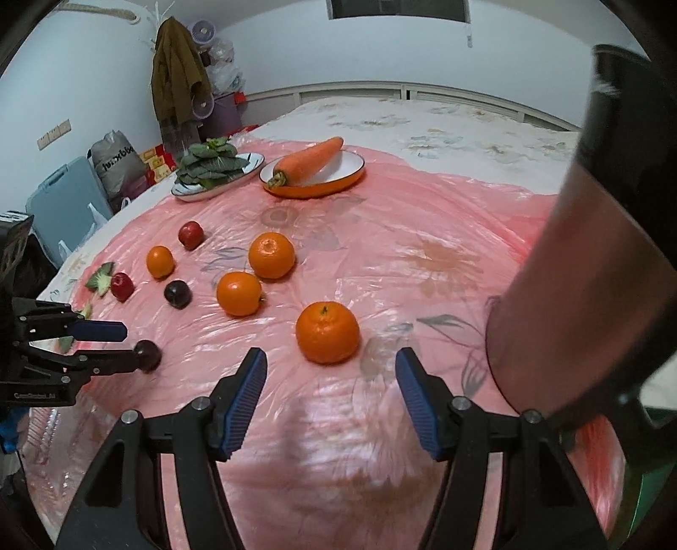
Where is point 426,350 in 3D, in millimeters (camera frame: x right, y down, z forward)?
(69, 48, 176)

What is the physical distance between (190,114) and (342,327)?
185.9cm

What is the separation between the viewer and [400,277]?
22.6 cm

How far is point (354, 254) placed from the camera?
252 millimetres

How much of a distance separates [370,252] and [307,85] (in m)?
1.915

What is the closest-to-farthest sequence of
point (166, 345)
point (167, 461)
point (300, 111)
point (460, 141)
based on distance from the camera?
point (167, 461) → point (166, 345) → point (460, 141) → point (300, 111)

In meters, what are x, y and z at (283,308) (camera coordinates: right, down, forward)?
(-0.039, 0.020, 0.214)

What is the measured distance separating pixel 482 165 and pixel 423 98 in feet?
4.630

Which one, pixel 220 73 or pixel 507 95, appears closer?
pixel 507 95

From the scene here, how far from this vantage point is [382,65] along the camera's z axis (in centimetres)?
124.9

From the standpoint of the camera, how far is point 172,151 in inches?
57.68

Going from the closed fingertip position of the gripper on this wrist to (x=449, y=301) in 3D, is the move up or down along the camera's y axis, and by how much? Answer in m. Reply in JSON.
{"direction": "up", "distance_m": 0.021}

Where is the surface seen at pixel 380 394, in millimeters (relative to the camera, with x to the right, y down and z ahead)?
(32, 71, 155)

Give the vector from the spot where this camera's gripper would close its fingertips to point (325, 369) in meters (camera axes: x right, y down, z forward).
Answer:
(-0.005, 0.021, 0.042)

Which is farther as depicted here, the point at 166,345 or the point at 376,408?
the point at 166,345

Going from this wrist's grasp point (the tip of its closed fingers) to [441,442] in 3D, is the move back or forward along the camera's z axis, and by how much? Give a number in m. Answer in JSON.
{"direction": "back", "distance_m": 0.069}

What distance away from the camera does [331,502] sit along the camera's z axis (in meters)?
0.107

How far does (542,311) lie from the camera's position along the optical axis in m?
0.120

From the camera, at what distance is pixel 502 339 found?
162 millimetres

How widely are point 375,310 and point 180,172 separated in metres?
0.420

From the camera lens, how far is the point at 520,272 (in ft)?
0.540

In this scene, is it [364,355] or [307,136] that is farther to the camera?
[307,136]

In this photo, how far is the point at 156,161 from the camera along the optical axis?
53.96 inches

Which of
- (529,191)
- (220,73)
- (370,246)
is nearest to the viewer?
(370,246)

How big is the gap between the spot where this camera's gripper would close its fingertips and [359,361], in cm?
5.1

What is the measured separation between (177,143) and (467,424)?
6.821 feet
